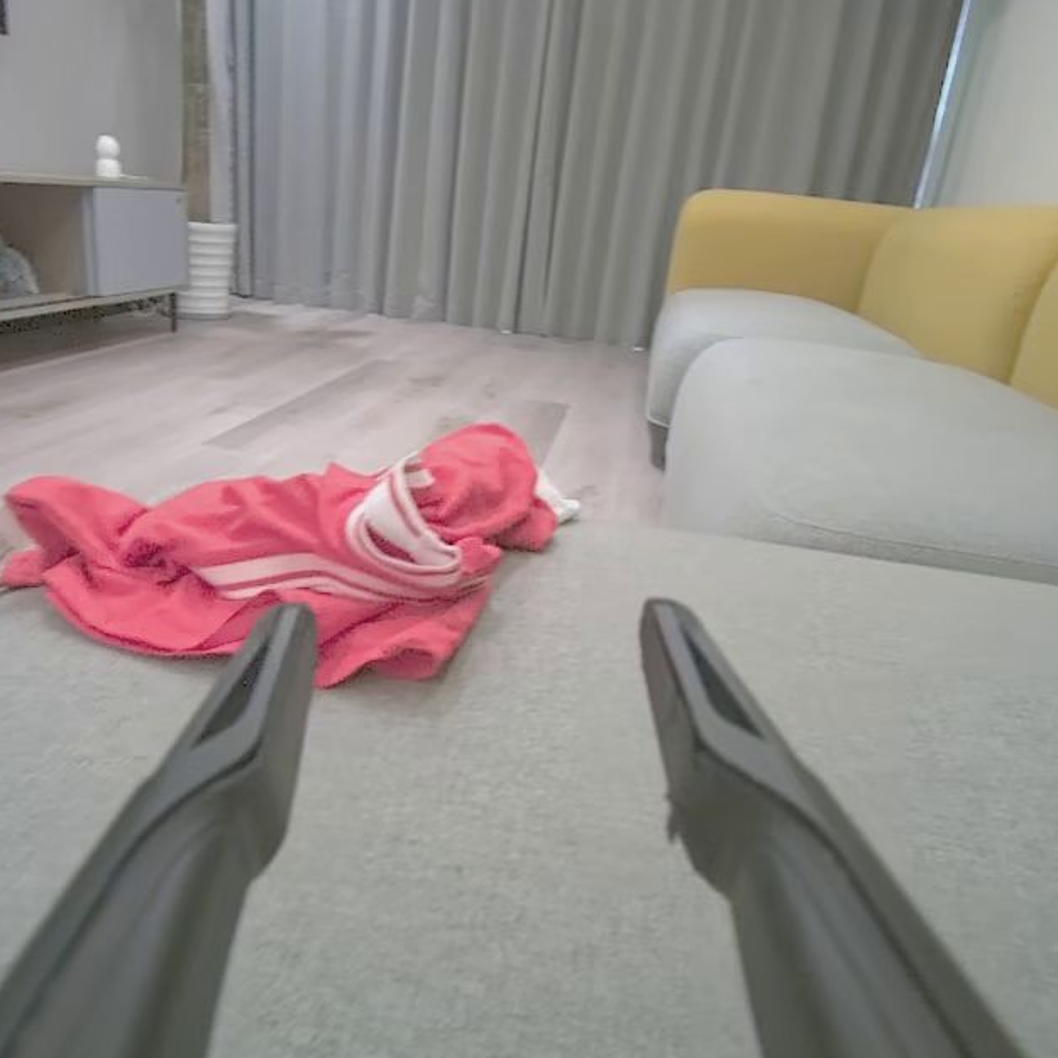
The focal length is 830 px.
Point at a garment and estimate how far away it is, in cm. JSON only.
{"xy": [270, 551], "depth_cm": 37.2}
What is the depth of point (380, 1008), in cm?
20.7
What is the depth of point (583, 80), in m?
3.327
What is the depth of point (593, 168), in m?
3.435
